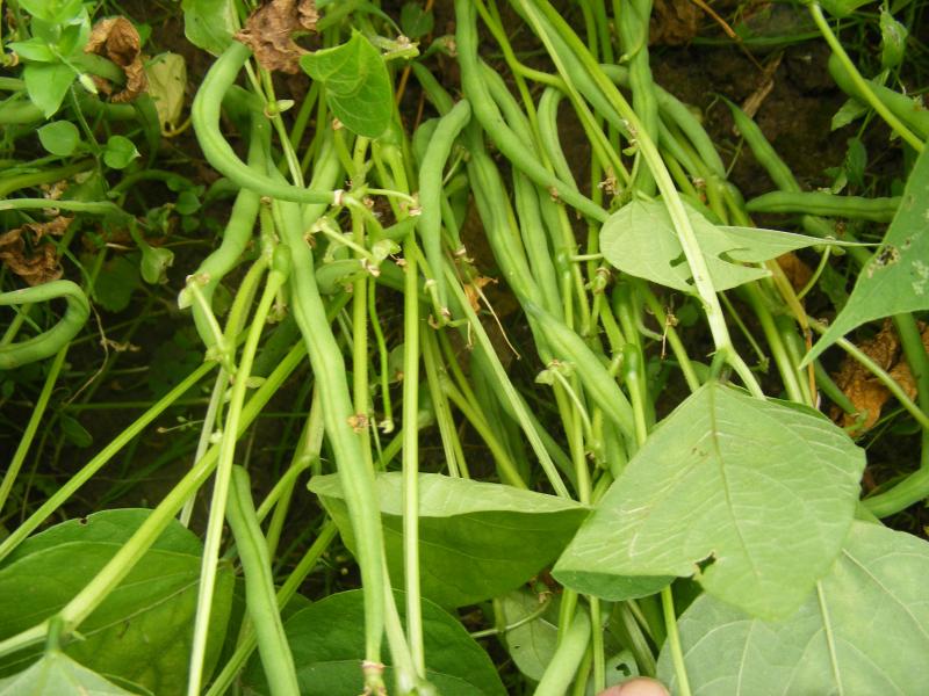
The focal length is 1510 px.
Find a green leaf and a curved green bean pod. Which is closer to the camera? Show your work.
Green leaf: at (725, 505), depth ~ 43.0 cm
Curved green bean pod: at (436, 190), depth ~ 52.0 cm
Depths: 43.0 < 52.0
Answer: green leaf
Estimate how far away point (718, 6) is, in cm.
63.8
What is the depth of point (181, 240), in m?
0.648
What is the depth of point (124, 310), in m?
0.657
